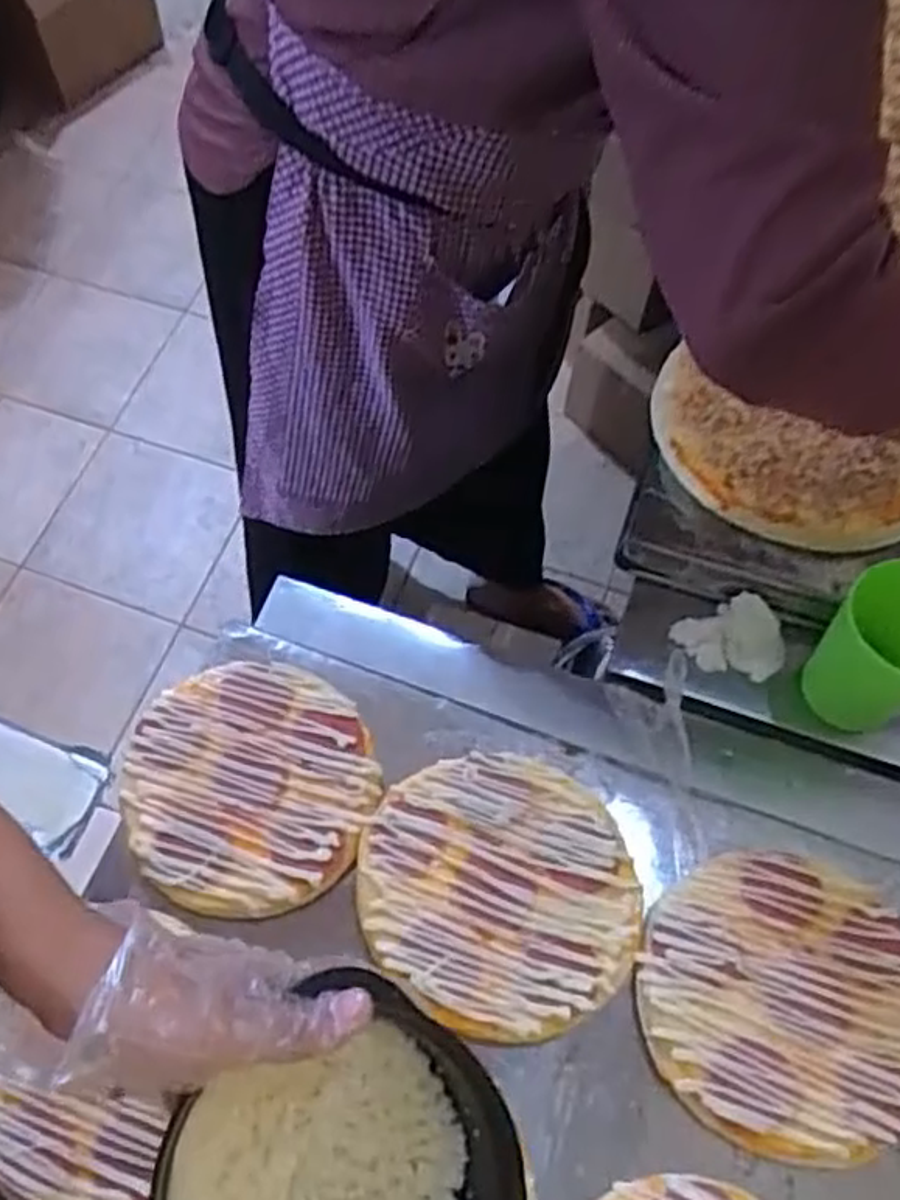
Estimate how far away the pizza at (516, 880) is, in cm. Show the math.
Edges: (499, 753), (499, 1044)
True span ≈ 16.2 cm
Apparent span = 1044 − 753 = 291 px
Focal length ≈ 970 px
Distance = focal length × true span / apparent span = 970 × 16.2 / 291 = 54.0 cm
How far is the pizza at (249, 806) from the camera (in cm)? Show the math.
Edges: (117, 790), (383, 790)
True span ≈ 15.8 cm
Apparent span = 383 − 117 = 266 px
Distance = focal length × true span / apparent span = 970 × 15.8 / 266 = 57.6 cm
